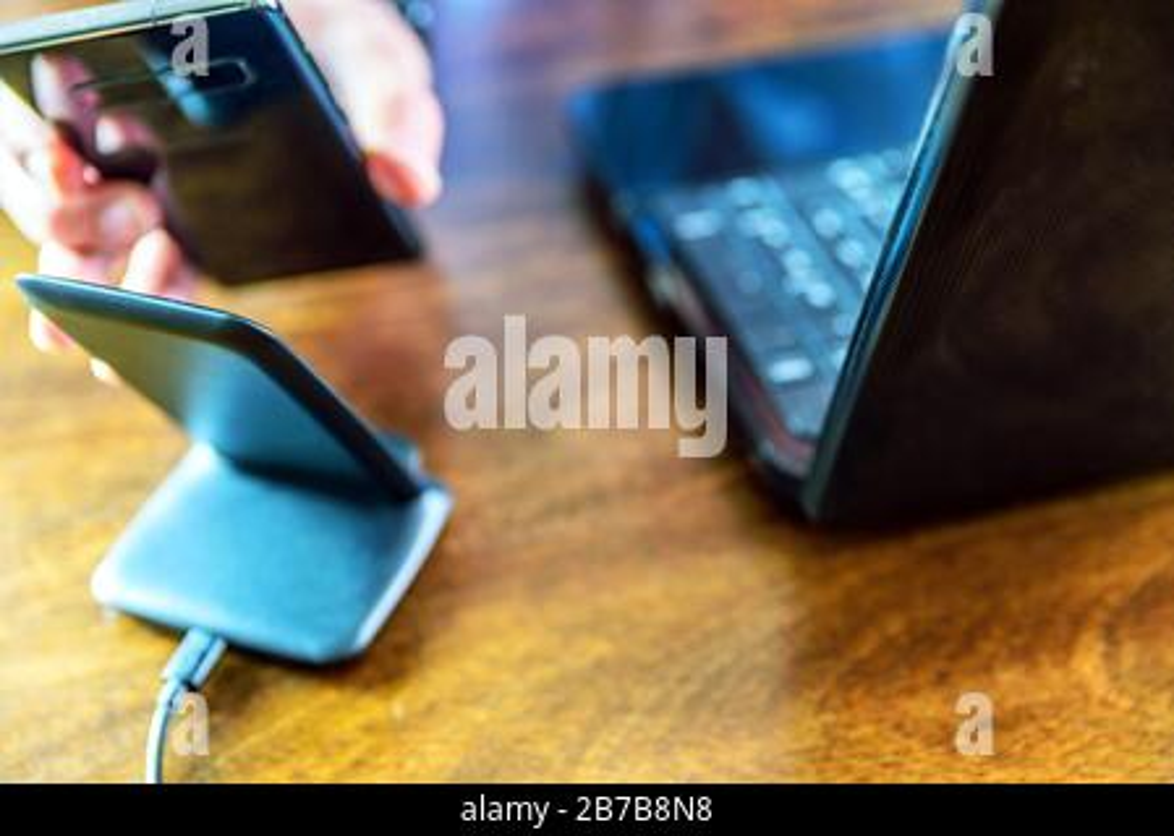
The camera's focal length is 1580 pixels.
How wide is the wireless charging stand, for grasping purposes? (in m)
0.08 m
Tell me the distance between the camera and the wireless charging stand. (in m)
0.43 m
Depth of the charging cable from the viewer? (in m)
0.40 m
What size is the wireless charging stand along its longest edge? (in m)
0.13 m
